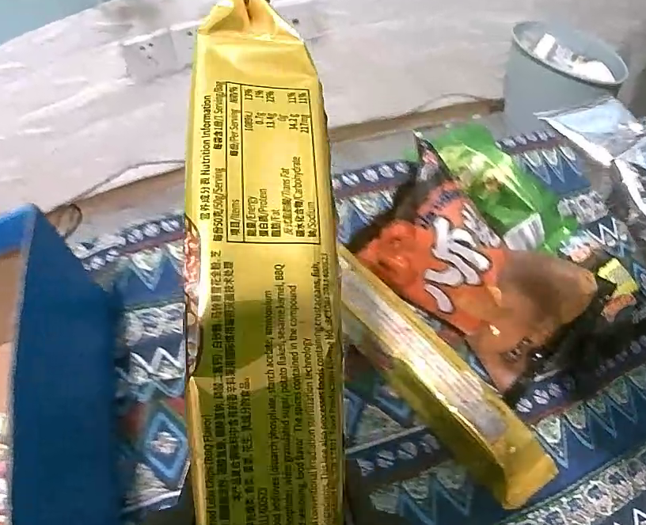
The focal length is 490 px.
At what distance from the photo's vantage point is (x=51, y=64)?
68.8cm

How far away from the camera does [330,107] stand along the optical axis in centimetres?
96.0

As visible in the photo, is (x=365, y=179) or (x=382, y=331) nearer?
(x=382, y=331)

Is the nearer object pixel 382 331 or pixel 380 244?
pixel 382 331

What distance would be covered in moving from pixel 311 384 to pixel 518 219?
0.282 meters

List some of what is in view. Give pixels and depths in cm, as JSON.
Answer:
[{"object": "long gold packet", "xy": [262, 304], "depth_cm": 9.1}, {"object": "orange bag", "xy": [472, 296], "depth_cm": 28.2}]

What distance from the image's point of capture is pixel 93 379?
0.244m

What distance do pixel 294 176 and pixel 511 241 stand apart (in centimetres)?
26.6

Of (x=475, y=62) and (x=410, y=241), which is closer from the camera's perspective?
(x=410, y=241)

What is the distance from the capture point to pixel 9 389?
0.162m

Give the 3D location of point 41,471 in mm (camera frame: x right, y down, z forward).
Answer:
(-116, 83, 162)

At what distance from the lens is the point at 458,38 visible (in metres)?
0.910

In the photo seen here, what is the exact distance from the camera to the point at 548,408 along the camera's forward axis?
0.942ft

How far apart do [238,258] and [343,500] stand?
52 millimetres

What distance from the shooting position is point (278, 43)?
0.108 metres

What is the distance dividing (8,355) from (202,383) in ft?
1.010

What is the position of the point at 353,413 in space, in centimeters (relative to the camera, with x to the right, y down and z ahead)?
(1.9, 9.0, 28.2)

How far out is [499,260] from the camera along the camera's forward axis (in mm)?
269
